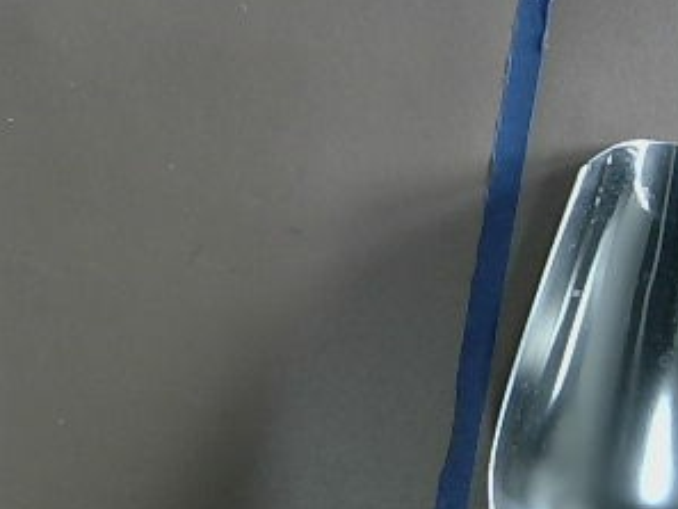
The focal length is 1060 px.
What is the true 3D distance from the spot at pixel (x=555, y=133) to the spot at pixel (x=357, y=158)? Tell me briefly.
About 6.2cm, straight-line.
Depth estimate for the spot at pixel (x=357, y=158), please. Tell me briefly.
About 32.9cm from the camera.
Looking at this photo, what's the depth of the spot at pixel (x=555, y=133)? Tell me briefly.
Estimated at 32.6cm.
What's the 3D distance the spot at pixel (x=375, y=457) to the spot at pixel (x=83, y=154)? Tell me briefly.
Roughly 13.4cm.
